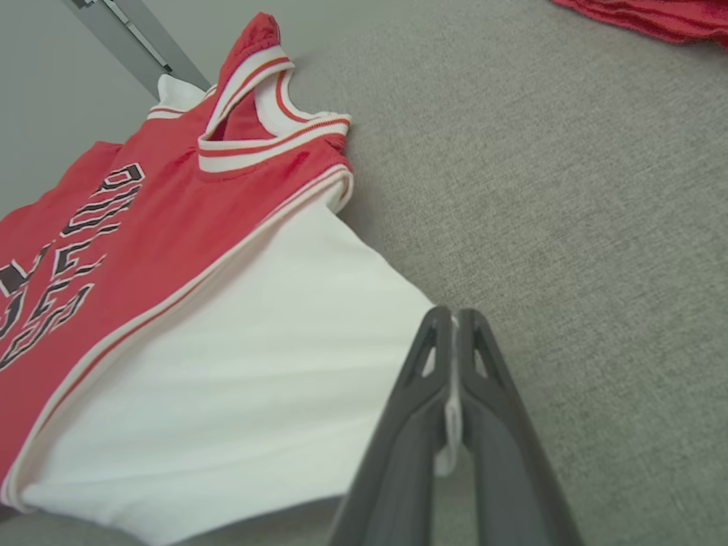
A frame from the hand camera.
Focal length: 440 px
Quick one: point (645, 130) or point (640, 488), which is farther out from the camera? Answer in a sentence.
When point (640, 488) and point (645, 130) are compared by camera distance, the farther is point (645, 130).
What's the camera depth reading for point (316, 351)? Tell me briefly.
The distance between the lens and point (316, 351) is 14.6 centimeters.
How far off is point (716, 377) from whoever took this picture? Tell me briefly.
The camera's distance to point (716, 377) comes out to 9.2 centimeters.
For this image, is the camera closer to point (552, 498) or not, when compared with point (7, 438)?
yes
